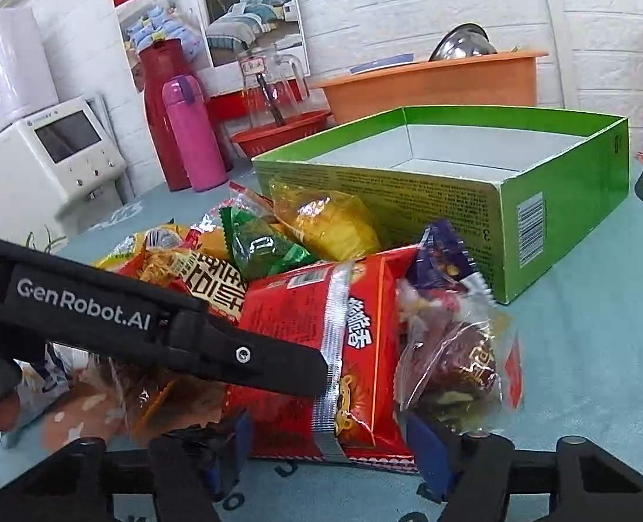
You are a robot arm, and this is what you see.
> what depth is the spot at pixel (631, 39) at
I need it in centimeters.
approx. 56.6 centimeters
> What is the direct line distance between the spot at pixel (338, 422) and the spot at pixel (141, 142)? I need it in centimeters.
approx. 94.6 centimeters
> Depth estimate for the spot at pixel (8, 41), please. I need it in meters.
approx. 0.674 meters
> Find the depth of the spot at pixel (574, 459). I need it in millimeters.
approx. 70 millimeters
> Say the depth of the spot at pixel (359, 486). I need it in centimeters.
approx. 14.5 centimeters
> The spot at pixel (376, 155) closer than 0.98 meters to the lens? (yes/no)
yes
